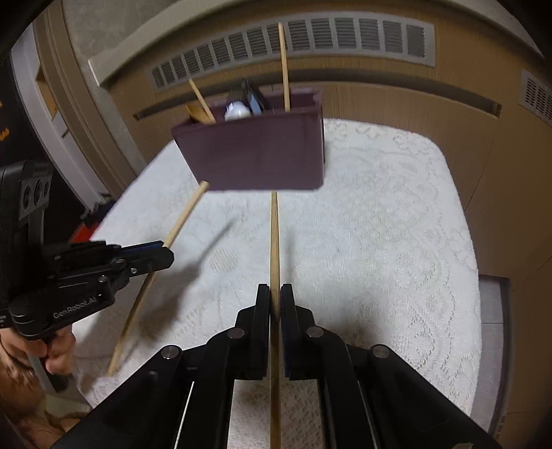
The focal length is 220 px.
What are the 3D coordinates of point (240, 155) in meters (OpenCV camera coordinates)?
(-0.041, -0.081, 0.239)

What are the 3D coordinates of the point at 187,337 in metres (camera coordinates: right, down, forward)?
(-0.083, 0.104, 0.168)

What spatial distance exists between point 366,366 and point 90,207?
83.47 inches

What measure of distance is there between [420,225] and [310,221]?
124 mm

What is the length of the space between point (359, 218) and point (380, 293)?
8.5cm

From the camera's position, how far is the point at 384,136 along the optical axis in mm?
307

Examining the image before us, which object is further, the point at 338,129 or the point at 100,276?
the point at 338,129

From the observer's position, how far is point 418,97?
0.254 metres

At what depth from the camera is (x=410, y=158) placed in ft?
0.878

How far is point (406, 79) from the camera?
0.246 metres

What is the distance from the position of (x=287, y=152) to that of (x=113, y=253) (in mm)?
192

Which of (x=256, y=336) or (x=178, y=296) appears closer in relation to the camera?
(x=256, y=336)

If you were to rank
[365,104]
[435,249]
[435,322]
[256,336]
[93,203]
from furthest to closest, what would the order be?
1. [93,203]
2. [365,104]
3. [435,249]
4. [435,322]
5. [256,336]

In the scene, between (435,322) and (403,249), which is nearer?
(435,322)

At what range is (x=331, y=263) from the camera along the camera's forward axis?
7.57 inches

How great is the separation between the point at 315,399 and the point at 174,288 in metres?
0.175

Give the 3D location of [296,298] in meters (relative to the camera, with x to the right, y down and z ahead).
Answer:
(0.018, 0.063, 0.178)

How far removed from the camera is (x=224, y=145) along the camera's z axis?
9.10 inches

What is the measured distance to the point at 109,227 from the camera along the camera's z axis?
315 millimetres

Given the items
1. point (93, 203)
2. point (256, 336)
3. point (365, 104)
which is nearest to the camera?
point (256, 336)

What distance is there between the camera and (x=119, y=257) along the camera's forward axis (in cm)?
12.0

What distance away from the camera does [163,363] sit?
0.056m

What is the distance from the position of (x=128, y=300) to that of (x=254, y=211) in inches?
7.59
